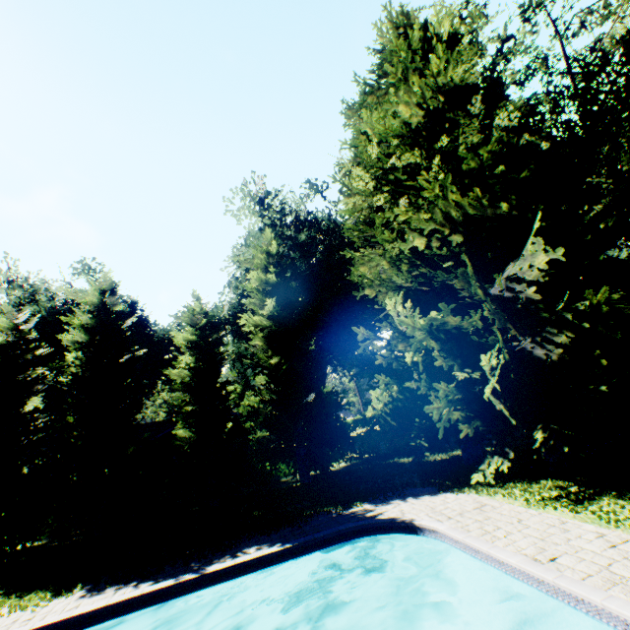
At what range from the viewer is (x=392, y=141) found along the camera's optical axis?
16.0 meters

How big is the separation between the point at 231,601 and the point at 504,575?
737 centimetres

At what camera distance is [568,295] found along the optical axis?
36.5 ft

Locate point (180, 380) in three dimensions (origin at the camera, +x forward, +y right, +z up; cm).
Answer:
(1900, -810, -395)

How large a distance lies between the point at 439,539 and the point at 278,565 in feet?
16.1

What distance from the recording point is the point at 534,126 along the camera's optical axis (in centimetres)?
1331

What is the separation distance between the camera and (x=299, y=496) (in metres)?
15.5

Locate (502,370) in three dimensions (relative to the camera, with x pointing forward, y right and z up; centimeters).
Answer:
(1299, 773, -229)

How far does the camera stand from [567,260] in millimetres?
11945

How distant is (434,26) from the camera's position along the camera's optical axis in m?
15.4

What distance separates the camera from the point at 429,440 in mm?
14047

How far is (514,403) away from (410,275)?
759cm

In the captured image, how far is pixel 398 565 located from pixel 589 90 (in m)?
19.1

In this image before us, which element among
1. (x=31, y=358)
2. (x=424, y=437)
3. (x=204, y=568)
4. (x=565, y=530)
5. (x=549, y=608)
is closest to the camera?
(x=549, y=608)

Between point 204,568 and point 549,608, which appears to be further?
point 204,568

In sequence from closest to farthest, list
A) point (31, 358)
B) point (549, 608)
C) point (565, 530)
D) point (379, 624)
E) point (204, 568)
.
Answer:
point (549, 608)
point (565, 530)
point (379, 624)
point (204, 568)
point (31, 358)

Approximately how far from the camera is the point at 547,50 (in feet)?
36.7

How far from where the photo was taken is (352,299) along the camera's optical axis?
112 feet

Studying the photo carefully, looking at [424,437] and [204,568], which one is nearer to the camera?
[204,568]

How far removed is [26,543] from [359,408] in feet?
217

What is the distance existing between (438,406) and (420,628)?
6.01 m

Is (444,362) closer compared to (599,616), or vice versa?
(599,616)

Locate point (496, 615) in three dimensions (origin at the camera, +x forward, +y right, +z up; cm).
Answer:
(739, 426, -706)
